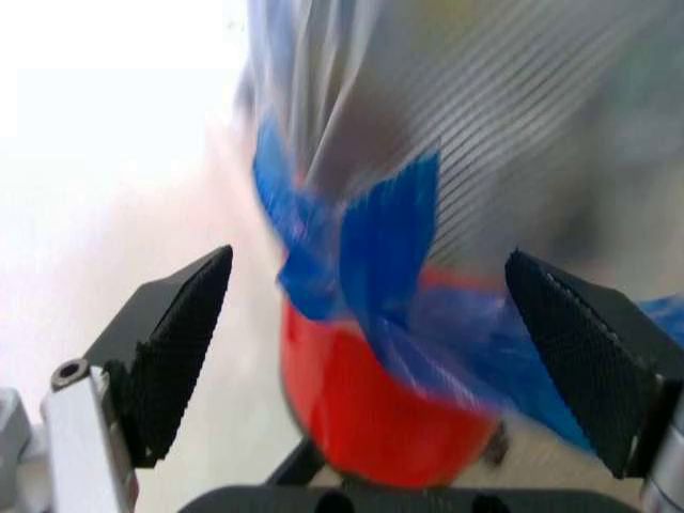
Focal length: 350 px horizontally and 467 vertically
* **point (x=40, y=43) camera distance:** 30.6 cm.
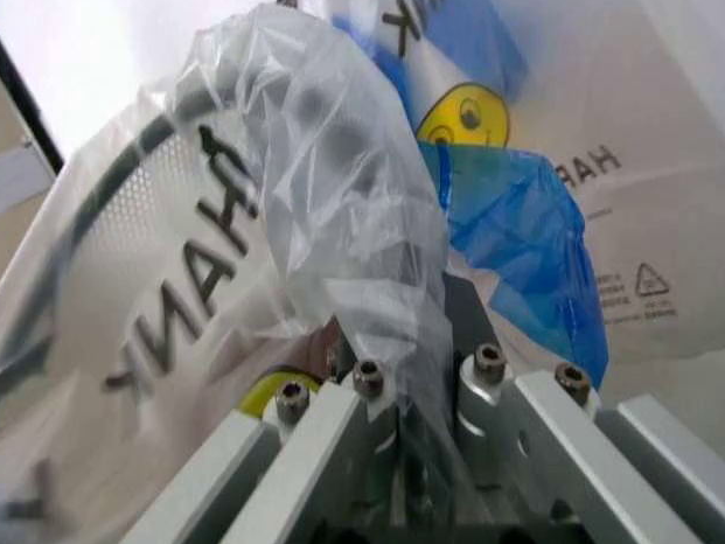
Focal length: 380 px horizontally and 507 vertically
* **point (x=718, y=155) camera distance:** 18.1 cm.
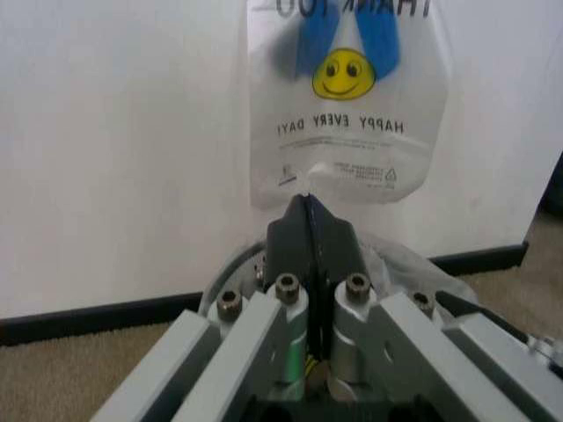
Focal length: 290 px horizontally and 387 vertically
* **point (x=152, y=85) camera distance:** 41.7 cm.
